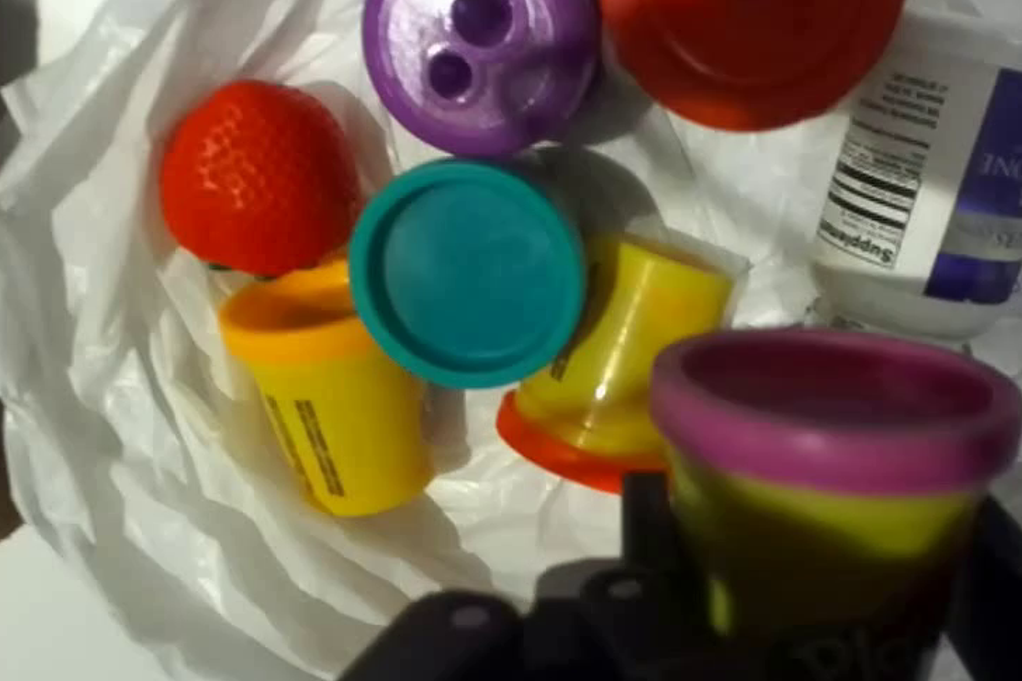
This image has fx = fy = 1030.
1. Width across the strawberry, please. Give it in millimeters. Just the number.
44
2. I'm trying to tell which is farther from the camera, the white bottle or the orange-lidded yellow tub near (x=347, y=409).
orange-lidded yellow tub
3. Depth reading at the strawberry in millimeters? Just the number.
229
